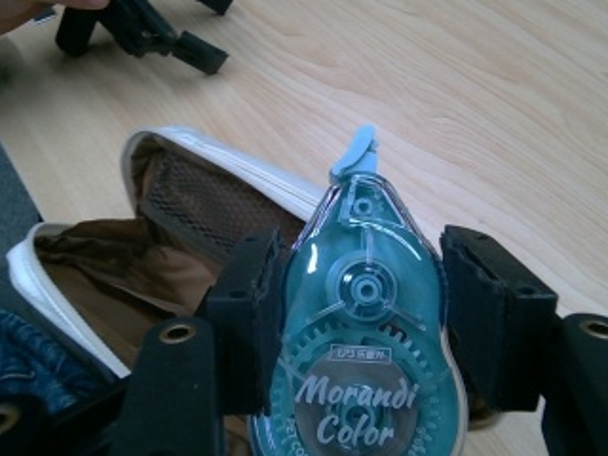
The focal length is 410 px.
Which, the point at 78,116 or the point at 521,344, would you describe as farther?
the point at 78,116

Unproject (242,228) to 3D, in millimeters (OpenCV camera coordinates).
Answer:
(-31, 0, 210)

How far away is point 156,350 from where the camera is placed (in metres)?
0.062

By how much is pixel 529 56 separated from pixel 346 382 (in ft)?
1.218

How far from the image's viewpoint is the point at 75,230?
0.206 metres

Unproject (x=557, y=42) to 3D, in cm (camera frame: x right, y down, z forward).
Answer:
(22.3, -16.3, 34.8)

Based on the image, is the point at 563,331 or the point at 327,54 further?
the point at 327,54

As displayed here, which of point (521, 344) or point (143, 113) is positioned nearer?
point (521, 344)

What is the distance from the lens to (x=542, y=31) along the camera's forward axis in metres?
0.356

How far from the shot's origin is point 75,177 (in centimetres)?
32.2

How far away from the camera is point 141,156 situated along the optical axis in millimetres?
218

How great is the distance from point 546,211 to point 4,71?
469 mm

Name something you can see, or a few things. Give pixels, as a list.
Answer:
- teal see-through correction tape dispenser [361, 322]

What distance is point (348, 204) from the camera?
0.085m

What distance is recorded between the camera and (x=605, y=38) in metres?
0.347

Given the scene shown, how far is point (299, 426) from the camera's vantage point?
77 mm

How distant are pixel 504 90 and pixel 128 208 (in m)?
0.308

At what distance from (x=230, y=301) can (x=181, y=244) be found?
20.3cm
